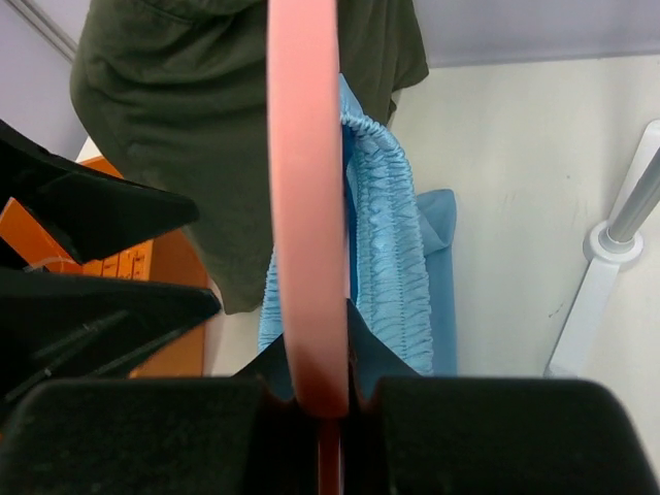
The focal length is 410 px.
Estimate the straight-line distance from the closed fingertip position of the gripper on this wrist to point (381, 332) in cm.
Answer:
6.8

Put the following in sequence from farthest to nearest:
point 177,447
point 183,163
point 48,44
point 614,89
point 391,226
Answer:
1. point 48,44
2. point 614,89
3. point 183,163
4. point 391,226
5. point 177,447

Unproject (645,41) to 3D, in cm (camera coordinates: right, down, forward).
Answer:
(46.0, -31.1, 59.2)

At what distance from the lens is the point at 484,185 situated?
57.7 centimetres

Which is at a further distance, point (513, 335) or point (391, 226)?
point (513, 335)

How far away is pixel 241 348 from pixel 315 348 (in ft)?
1.768

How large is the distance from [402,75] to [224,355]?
518 mm

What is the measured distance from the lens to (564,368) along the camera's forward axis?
44.3cm

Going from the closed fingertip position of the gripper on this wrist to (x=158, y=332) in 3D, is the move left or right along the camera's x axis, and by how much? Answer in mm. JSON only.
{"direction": "left", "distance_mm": 70}

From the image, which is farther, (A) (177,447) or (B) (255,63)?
(B) (255,63)

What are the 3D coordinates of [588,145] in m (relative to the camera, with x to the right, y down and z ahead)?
(0.354, -0.148, 0.557)

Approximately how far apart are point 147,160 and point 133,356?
218 mm

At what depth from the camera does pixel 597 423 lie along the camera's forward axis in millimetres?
32

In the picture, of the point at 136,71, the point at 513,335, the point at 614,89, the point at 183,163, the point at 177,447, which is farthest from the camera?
the point at 614,89

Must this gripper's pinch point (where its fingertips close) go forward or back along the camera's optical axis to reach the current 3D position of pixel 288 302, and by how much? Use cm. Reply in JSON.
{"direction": "back", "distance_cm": 8.3}

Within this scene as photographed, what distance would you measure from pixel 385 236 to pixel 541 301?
36.8cm

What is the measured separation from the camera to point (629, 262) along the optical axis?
0.467m

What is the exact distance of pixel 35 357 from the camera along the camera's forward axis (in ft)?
0.469

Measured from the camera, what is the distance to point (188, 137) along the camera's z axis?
0.345 metres

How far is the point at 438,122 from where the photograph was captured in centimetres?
64.1

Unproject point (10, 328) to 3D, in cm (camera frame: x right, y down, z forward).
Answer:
(-10.8, 2.6, 13.3)

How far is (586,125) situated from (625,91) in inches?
3.07

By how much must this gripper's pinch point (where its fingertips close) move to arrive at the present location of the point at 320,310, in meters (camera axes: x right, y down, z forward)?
(-0.001, -0.010, -0.083)

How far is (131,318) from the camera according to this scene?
15.6 cm

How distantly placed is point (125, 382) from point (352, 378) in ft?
0.166

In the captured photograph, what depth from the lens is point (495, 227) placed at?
1.796ft
